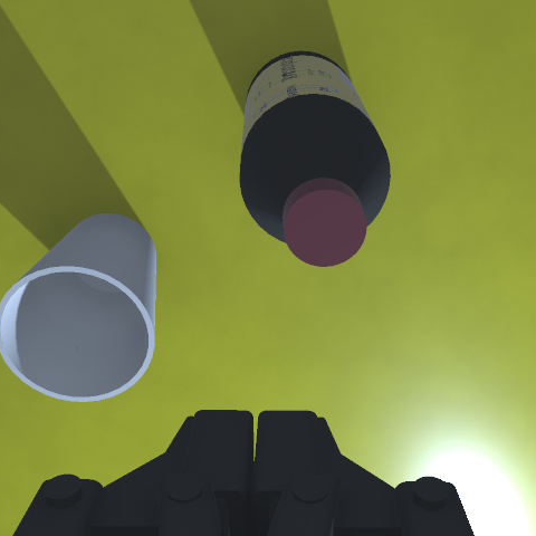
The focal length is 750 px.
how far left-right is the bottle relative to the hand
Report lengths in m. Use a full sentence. The lateral offset of the bottle from the gripper fingertips is 0.011 meters right.
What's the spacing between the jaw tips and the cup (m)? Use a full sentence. The distance from the fingertips to the cup is 0.359 meters.
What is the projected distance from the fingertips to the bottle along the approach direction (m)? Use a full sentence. Moving straight along its axis, the tool tip reaches the level of the bottle after 0.186 meters.
